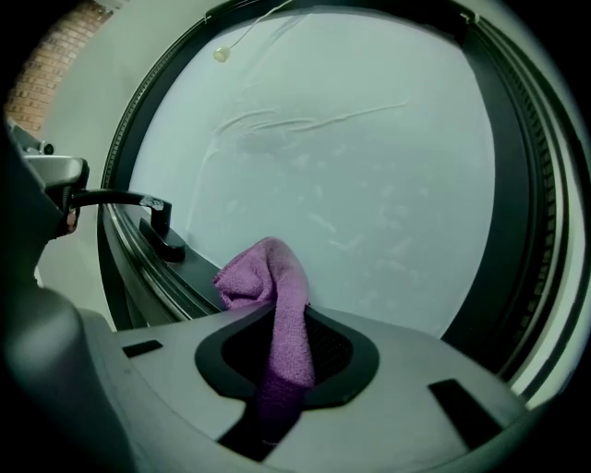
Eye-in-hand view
Query: Depth difference? the surface at <214, 163> vs. the surface at <301, 341>. (in inches) No need to be exact.
Result: 3 inches
Query: Is the surface at <199, 205> less than 20 inches from the camera?
Result: Yes
Query: For the surface at <204, 217> and the surface at <307, 346>, which is farther from the camera?
Result: The surface at <204, 217>
Query: Which of the surface at <242, 241> or the surface at <388, 285> is the shorter distance from the camera?
Result: The surface at <388, 285>
Query: Give me the direct distance from the surface at <204, 217> to the surface at <301, 341>. (in inches) No need to be exact.
Result: 7 inches
